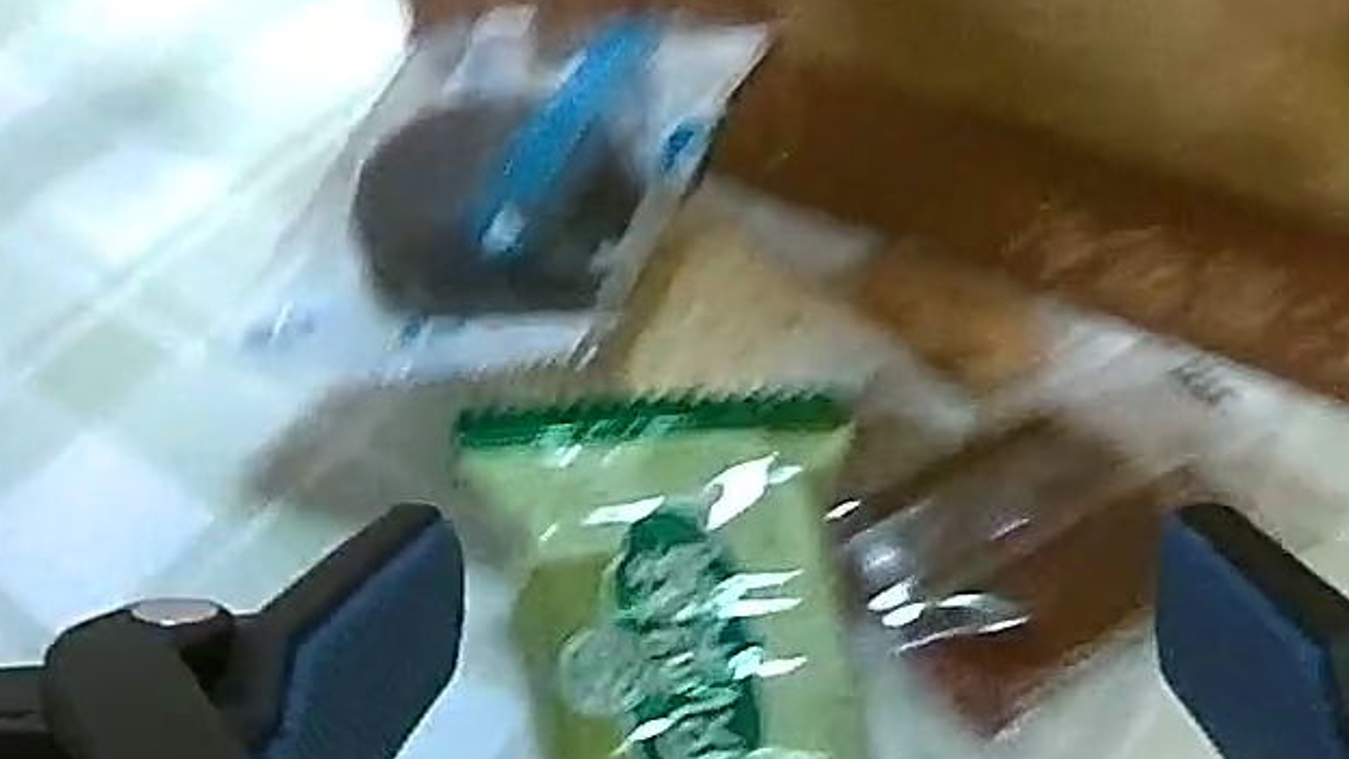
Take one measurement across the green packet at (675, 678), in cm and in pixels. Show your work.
Actual size: about 4.0 cm
Opposite edges: (528, 701), (857, 650)
Size in the image = sqrt((857 - 528)^2 + (701 - 650)^2) = 333 px
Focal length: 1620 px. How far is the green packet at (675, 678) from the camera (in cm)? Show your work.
Depth = focal length * actual size / size in the image = 1620 * 4.0 / 333 = 19.5 cm
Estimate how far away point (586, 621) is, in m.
0.185
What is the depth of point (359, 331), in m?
0.230
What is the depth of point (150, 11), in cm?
35.9
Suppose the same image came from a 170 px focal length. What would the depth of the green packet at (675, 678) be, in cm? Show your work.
Depth = focal length * actual size / size in the image = 170 * 4.0 / 333 = 2.0 cm
